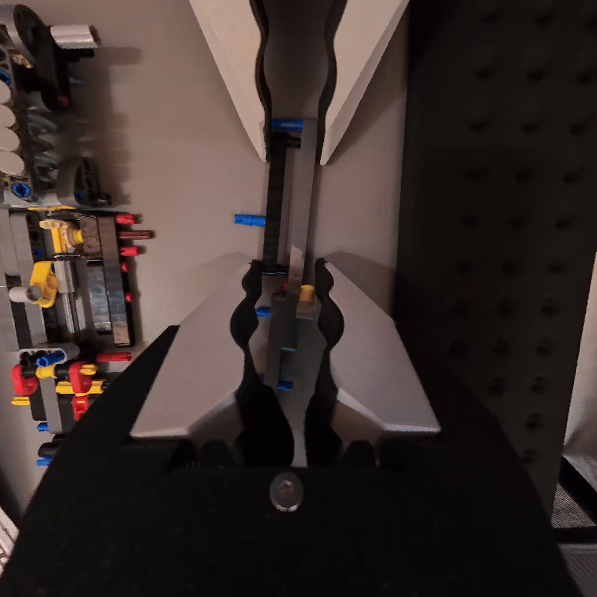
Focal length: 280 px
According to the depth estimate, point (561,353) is 15.0 centimetres from the camera.
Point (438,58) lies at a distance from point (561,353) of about 15.9 centimetres.
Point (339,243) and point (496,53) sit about 10.5 centimetres from each other.
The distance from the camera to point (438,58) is 12.7 centimetres.
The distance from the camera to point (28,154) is 11.0 centimetres.
